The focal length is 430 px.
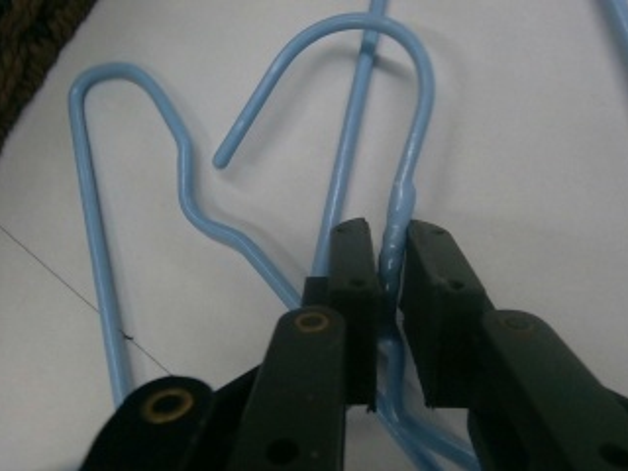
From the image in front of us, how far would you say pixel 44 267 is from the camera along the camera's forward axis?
0.488ft

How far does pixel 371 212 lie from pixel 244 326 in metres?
0.05

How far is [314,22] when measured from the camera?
0.432 ft

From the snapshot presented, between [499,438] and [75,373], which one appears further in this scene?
[75,373]

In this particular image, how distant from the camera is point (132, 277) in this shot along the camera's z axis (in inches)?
5.43

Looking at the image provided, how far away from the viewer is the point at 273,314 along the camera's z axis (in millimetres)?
122

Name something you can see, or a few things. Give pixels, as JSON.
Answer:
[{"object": "blue hanger", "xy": [403, 201]}]

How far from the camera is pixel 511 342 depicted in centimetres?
6.0

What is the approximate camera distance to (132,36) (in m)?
0.15

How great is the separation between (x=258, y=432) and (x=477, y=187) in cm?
8.7

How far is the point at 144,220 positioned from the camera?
140 millimetres

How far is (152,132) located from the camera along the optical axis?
144mm

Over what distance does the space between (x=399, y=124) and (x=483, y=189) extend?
3.0 cm

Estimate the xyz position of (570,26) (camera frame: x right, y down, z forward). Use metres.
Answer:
(0.068, -0.056, 0.108)

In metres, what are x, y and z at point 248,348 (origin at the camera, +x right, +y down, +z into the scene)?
(-0.018, 0.032, 0.123)

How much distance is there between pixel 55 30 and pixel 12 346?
108mm

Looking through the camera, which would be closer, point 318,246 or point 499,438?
point 499,438

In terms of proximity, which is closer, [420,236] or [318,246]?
[420,236]
